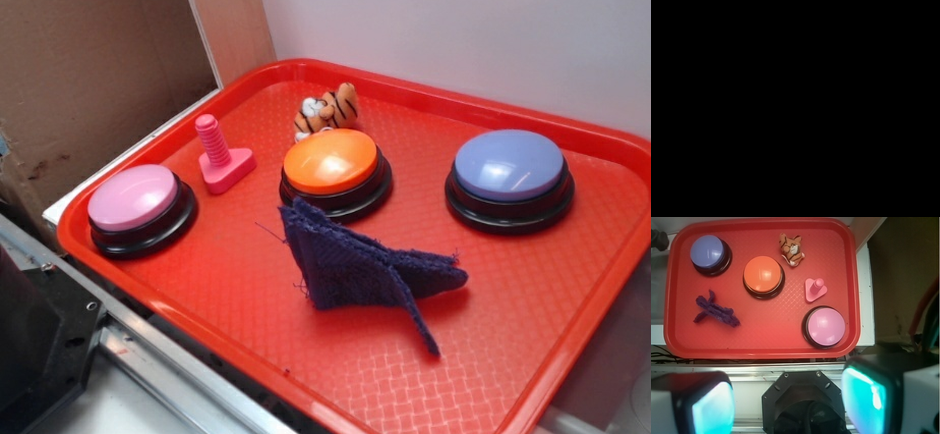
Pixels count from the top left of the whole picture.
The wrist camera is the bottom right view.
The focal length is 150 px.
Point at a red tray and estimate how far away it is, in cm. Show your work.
Location: (763, 341)
Edge pixels: (666, 289), (858, 286)
Size in the image = sqrt((858 - 666)**2 + (289 - 286)**2) = 192 px
True size ~ 39.9 cm
Distance = focal length * true size / size in the image = 150 * 39.9 / 192 = 31.2 cm
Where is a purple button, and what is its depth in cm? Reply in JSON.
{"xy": [707, 252], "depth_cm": 28.0}
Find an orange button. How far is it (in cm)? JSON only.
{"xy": [762, 275], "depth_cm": 27.8}
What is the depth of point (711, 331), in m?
0.302
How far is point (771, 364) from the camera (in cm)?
29.3
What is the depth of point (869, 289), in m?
0.313
